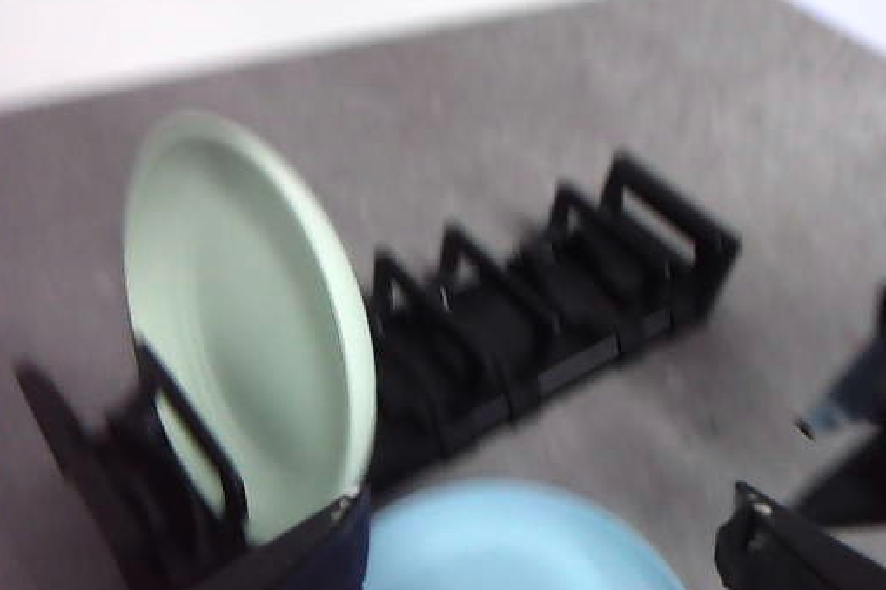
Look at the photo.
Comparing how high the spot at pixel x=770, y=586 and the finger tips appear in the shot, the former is lower.
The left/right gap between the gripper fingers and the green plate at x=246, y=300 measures 15.0 cm to the left.
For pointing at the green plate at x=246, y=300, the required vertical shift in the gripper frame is down.
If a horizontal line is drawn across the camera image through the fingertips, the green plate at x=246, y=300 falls above it.
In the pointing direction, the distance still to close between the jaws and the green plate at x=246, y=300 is 26.0 cm.
